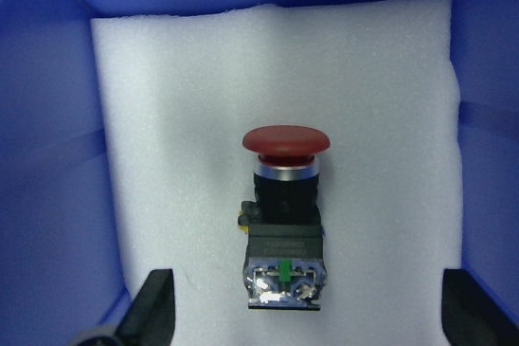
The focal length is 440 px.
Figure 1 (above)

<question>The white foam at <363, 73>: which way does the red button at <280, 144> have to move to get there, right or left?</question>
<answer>right</answer>
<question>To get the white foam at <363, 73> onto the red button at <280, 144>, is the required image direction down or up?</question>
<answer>down</answer>
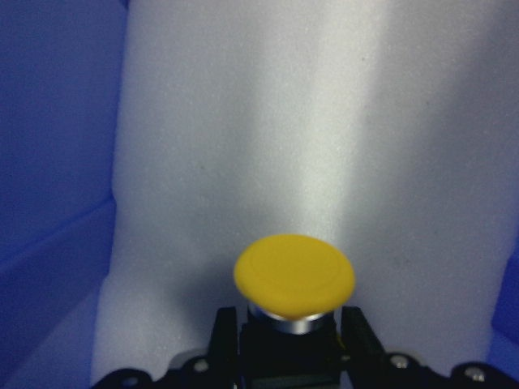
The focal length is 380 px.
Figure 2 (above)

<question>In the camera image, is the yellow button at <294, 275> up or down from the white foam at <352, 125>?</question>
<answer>down</answer>
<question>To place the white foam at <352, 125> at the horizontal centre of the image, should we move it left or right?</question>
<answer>left</answer>
